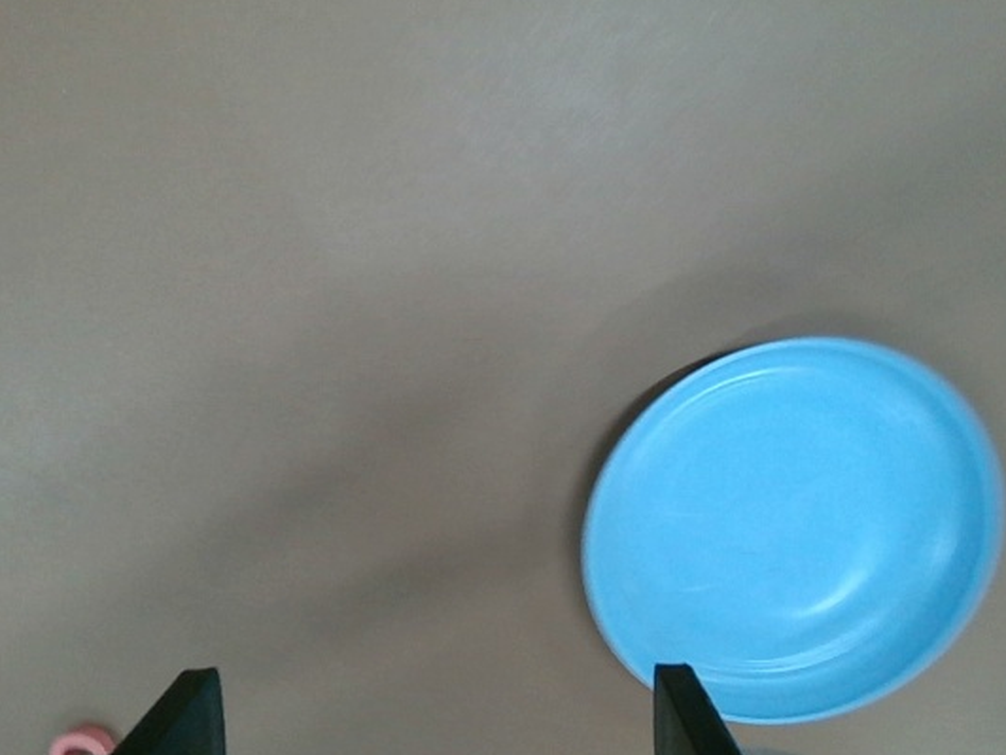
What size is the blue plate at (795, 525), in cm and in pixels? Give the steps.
Physical size ~ 19.8 cm
Edges: (585, 530), (1001, 530)
Size in pixels = 1001 - 585 = 416 px
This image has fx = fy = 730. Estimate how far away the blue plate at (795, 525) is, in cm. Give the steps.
Distance from the camera = focal length * physical size / size in pixels = 730 * 19.8 / 416 = 34.7 cm
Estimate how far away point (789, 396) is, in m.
0.349
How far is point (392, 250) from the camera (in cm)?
33.4
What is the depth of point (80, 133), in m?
0.319
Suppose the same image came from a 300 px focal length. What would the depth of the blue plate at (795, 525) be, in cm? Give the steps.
Distance from the camera = focal length * physical size / size in pixels = 300 * 19.8 / 416 = 14.3 cm
